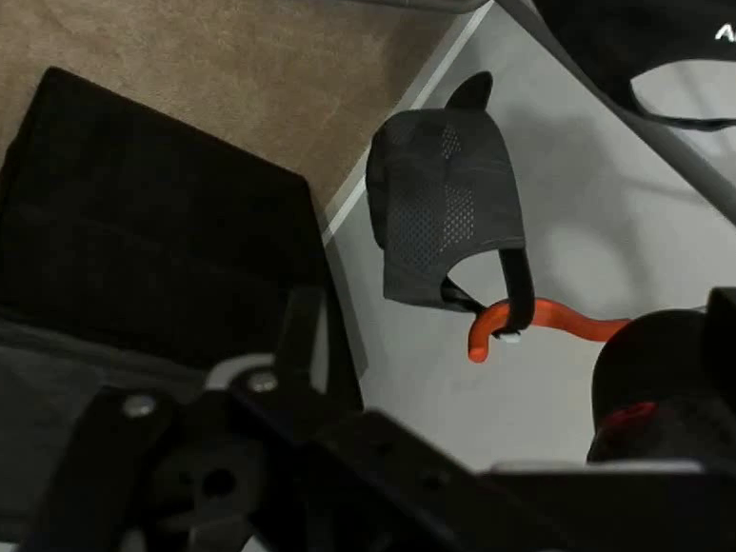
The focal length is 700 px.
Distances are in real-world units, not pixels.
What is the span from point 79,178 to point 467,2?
70.9 centimetres

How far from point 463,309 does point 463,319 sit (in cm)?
62.1

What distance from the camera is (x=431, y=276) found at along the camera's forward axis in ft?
1.692

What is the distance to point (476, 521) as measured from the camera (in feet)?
0.251

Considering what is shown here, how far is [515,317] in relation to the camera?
1.619 feet

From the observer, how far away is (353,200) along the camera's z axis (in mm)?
1643

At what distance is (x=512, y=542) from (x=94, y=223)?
1.150 m

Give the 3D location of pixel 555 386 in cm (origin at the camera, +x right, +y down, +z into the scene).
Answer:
(25.8, 15.2, 95.7)

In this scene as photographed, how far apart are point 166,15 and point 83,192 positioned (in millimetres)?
421

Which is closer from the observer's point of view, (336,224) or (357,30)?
(357,30)

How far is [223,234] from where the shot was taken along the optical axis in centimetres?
128.0

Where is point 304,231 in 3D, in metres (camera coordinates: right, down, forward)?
(-0.131, -0.092, 1.446)

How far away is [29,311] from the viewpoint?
0.940 meters

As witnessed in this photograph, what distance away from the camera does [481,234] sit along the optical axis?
495 millimetres

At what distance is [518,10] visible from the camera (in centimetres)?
102.3

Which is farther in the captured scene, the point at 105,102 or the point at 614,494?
the point at 105,102

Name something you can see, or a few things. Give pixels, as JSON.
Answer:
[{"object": "grey mesh cap", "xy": [442, 192]}]

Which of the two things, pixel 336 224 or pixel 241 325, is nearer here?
pixel 241 325
